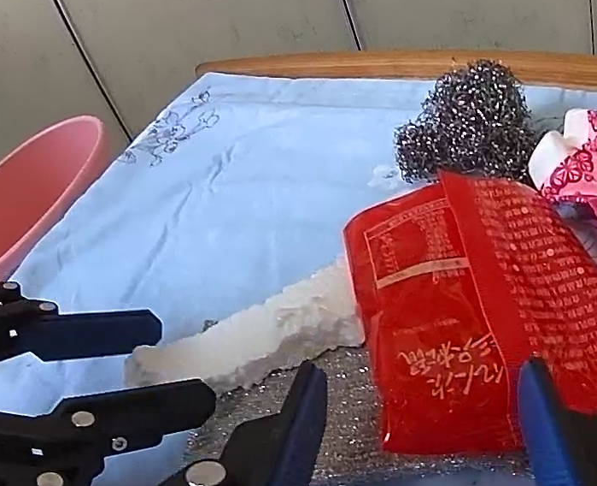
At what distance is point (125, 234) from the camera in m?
0.314

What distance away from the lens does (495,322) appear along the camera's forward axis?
0.146 m

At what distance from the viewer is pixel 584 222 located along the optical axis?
188 millimetres

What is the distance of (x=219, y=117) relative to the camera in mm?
361

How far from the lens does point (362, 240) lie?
7.29 inches

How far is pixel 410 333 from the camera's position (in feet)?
0.497

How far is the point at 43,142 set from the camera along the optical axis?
1.651ft

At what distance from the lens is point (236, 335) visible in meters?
0.194

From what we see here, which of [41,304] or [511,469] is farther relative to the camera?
[41,304]

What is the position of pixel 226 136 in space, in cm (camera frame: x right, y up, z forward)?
(-4.9, 7.0, 34.5)

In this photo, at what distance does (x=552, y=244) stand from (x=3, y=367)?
0.970 feet

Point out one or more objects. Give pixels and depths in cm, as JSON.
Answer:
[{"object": "white crumpled strip", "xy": [266, 328], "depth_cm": 19.0}, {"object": "pink bin", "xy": [18, 204], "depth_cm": 51.9}, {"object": "red packet", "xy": [488, 307], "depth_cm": 14.9}]

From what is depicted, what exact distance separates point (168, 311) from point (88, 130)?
0.947 ft

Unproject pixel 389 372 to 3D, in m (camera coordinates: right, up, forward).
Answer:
(0.025, -0.037, 0.146)

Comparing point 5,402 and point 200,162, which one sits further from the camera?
point 200,162

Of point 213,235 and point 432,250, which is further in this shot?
point 213,235

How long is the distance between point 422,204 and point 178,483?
0.132 metres

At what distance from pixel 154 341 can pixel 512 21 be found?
76.3 cm
